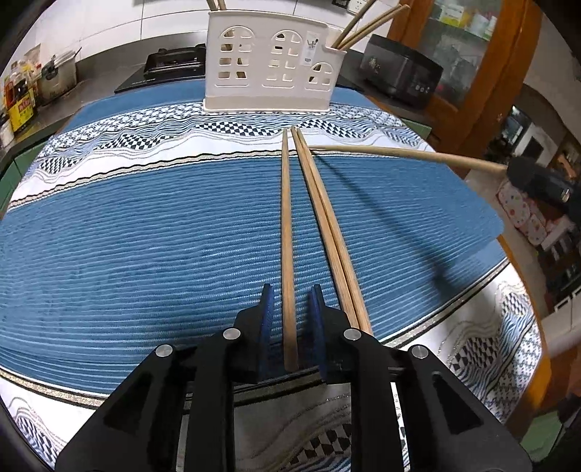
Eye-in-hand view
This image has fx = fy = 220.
Which is further into the scene, the white holder near (270, 61) or the single chopstick near (286, 232)?
A) the single chopstick B) the white holder
B
Determine the distance from the white holder near (270, 61) to the blue mat near (145, 236).
A) 46.5 cm B) 24.7 cm
B
The surface at (258, 94) and the blue mat near (145, 236): which of them is farther from the lens?
A) the blue mat near (145, 236) B) the surface at (258, 94)
B
camera to the surface at (301, 245) distance pls
A) 10.1 cm B) 15.3 cm
B
When you look at this picture and think about how far things are from the camera, which would you say is nearer, the surface at (370, 277) or the surface at (302, 409)?
A) the surface at (370, 277) B) the surface at (302, 409)
B
Is the surface at (318, 115) nearer than 50 cm to the camera or not?
A) Yes B) No
A
